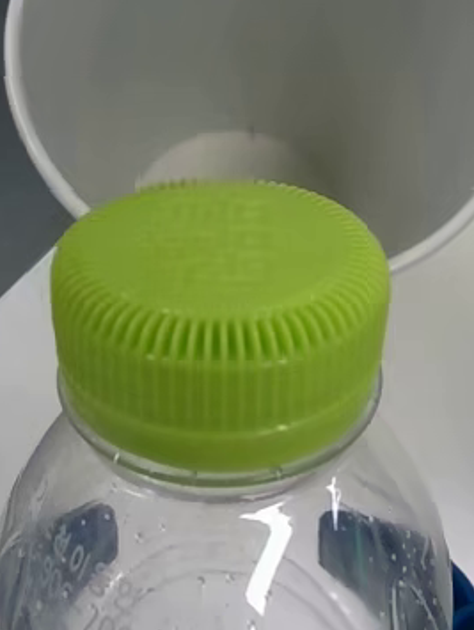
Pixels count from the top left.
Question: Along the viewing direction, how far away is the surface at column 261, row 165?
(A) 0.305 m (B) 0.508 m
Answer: B

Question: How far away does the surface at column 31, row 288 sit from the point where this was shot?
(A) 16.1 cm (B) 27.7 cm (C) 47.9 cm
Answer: C

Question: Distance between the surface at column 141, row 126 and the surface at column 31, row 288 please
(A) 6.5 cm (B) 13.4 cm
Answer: B

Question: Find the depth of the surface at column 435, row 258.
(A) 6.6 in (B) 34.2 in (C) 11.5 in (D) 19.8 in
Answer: D

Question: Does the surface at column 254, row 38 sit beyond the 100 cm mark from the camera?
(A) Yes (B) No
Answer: B

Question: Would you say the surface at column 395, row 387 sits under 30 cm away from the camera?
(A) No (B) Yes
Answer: A

